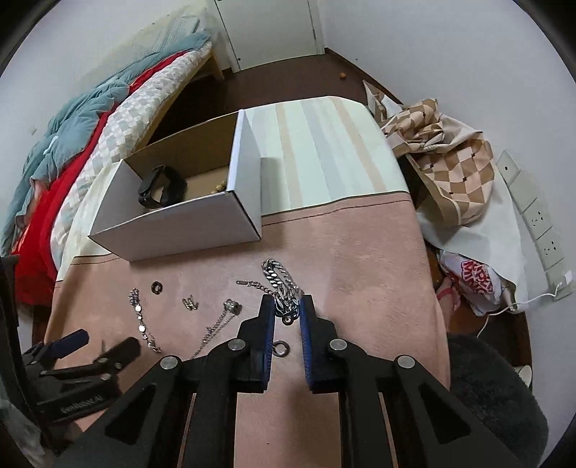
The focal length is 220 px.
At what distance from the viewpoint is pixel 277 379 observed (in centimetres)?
14.6

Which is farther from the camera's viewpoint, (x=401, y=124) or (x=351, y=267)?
(x=401, y=124)

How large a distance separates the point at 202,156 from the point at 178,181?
0.046 metres

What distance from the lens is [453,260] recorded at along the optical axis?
0.464m

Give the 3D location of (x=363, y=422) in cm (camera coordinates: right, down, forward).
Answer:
(1.9, 4.4, 3.9)

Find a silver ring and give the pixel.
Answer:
[281,349]

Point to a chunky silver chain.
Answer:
[278,279]

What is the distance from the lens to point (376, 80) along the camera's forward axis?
101.3 cm

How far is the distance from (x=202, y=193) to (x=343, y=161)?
0.168 meters

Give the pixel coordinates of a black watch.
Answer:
[162,187]

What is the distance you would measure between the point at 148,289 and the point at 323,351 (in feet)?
0.687

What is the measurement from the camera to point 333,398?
0.132 m

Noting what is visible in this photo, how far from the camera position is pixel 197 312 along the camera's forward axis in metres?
0.183

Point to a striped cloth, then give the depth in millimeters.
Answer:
(316, 144), 249 millimeters

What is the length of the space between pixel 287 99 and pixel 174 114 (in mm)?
1015

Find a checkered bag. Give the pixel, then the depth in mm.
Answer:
(443, 158), 489 mm

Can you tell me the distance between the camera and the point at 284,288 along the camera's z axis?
0.135m

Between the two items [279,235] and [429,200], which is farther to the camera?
[429,200]

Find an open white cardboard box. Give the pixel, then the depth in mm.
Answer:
(180,223), 167 mm

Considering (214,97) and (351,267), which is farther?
(214,97)

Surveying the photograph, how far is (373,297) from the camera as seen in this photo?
162mm

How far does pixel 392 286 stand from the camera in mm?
162

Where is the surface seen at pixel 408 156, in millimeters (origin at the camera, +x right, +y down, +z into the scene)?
(313, -226, 478)
